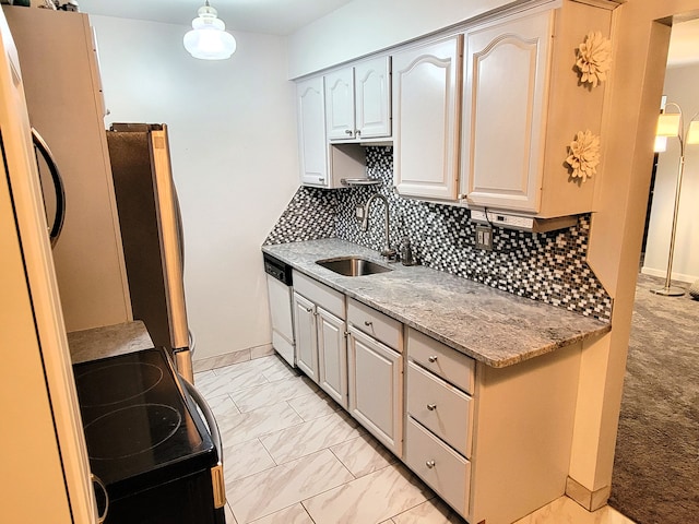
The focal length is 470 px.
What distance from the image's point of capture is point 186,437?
3.52 feet

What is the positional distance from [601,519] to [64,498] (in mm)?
2269

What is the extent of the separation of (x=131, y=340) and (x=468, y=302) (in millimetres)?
1478

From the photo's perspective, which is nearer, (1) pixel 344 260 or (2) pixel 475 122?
(2) pixel 475 122

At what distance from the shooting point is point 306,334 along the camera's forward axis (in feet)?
10.5

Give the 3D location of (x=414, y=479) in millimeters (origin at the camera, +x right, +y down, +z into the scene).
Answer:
(329, 1103, 2359)

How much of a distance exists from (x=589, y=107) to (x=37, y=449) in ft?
6.62

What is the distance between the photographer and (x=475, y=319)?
2045 mm

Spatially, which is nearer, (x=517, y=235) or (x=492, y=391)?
(x=492, y=391)

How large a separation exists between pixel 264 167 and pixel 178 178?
0.65m

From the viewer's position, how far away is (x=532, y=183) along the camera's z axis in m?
1.84

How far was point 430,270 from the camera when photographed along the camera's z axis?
9.43 feet

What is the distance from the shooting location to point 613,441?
2115 mm

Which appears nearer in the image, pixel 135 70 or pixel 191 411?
pixel 191 411

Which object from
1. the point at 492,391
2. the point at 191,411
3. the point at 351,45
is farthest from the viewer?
the point at 351,45

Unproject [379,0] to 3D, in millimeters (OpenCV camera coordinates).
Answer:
(162, -1415, 2521)

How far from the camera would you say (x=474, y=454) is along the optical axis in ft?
6.09

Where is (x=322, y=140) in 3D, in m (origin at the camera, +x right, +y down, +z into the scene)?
(-0.19, -0.87, 3.31)

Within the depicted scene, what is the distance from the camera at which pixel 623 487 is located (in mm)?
2258

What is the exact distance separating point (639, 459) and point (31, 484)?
2.80 m

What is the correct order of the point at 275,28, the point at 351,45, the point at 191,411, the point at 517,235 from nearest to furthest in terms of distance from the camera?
the point at 191,411 → the point at 517,235 → the point at 351,45 → the point at 275,28

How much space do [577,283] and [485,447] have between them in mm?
810

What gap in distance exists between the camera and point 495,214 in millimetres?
2068
